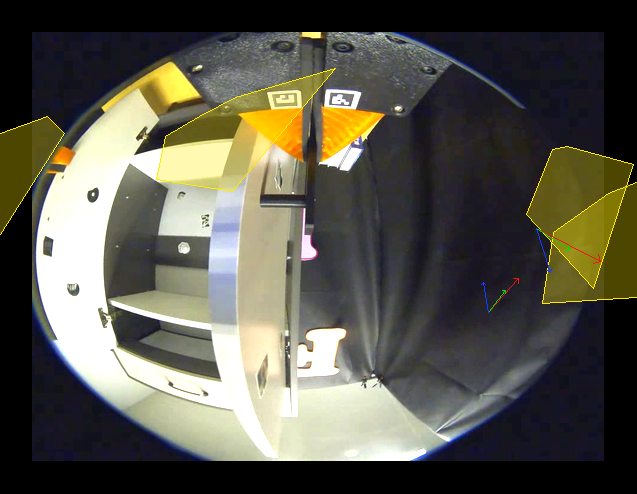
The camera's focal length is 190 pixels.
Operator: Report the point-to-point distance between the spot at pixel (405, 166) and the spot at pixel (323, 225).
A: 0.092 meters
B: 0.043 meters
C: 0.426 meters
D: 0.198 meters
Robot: C
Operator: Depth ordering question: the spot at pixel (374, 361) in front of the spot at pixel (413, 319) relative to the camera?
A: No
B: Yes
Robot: A
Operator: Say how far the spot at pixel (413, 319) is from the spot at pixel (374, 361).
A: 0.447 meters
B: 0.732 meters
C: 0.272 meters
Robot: A
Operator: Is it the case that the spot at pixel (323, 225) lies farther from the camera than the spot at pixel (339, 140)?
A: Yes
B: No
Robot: A
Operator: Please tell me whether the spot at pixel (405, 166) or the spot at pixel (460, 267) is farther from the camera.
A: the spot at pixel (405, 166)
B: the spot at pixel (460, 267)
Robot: A
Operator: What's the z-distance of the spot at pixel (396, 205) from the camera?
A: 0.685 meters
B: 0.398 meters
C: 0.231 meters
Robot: A
